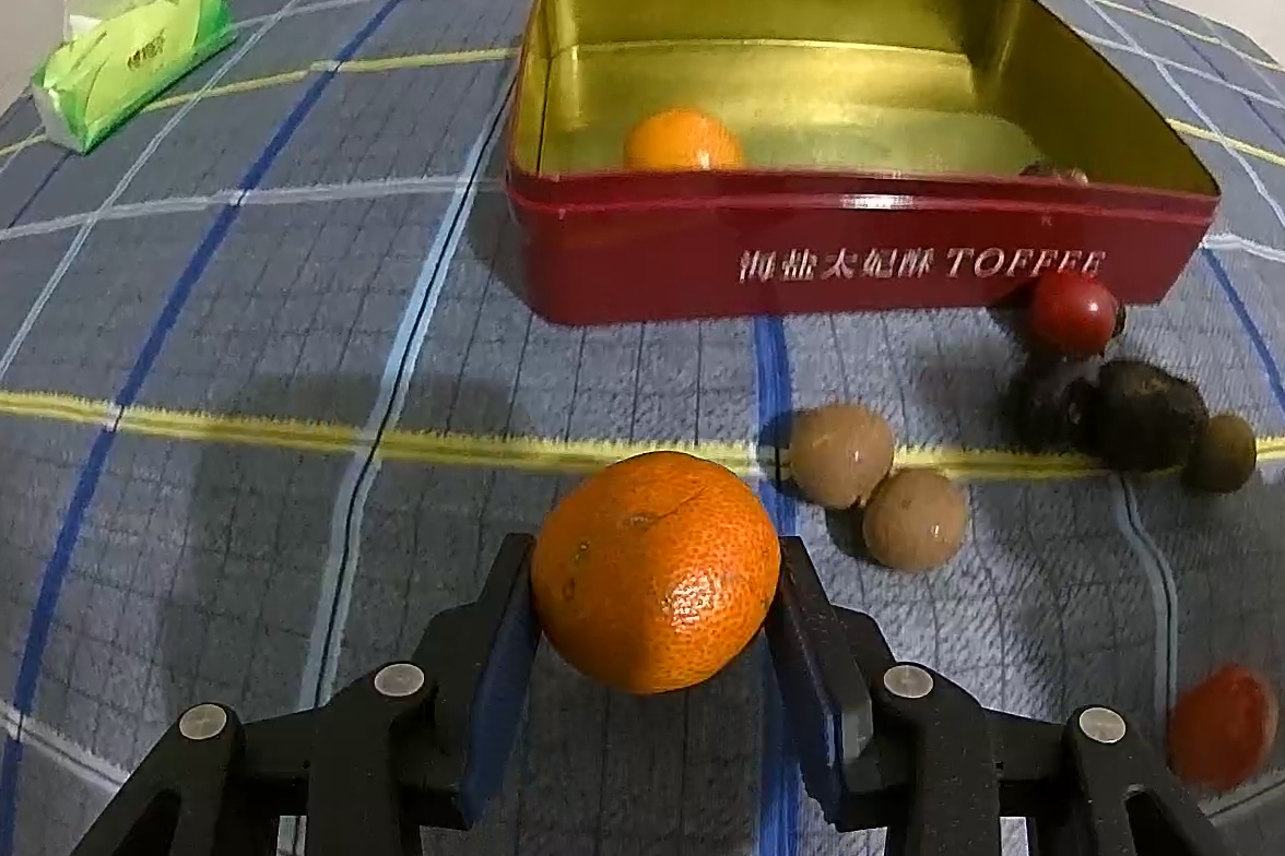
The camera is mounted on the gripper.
The z-distance from the camera to the mandarin is 9 cm.
The z-distance from the camera to the red toffee tin is 18 cm.
The z-distance from the camera to the red tomato is 17 cm.
The z-distance from the camera to the green tissue pack is 28 cm.
The z-distance from the camera to the small brown fruit seen at x=1222, y=453 is 14 cm.
The z-distance from the camera to the dark wrinkled fruit seen at x=1140, y=412 is 15 cm.
The mandarin measures 4 cm across.
